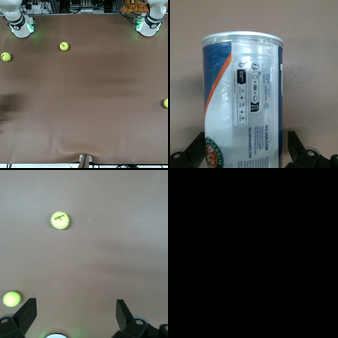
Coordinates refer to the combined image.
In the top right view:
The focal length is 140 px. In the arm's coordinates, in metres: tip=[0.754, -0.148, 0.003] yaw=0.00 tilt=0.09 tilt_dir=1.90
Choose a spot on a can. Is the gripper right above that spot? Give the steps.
Can: pixel (244, 90)
Spot straight below the gripper: (248, 133)
Offset right in the picture: about 0.003 m
Offset up in the picture: about 0.057 m
Picture right, in the arm's axes = (cos(yaw), sin(yaw)) = (cos(0.00), sin(0.00)) = (1.000, 0.000)
Picture up, in the arm's axes = (-sin(yaw), cos(yaw)) = (0.000, 1.000)
Move = offset right * picture right + offset up * picture up = 0.003 * (1.000, 0.000) + 0.057 * (0.000, 1.000) = (0.003, 0.057) m
Goal = tip + move = (0.754, -0.148) + (0.003, 0.057) = (0.757, -0.091) m
Distance to move = sqrt(0.003^2 + 0.057^2) = 0.057 m
Lined up (within 0.02 m)? 0.057 >= 0.02, so no
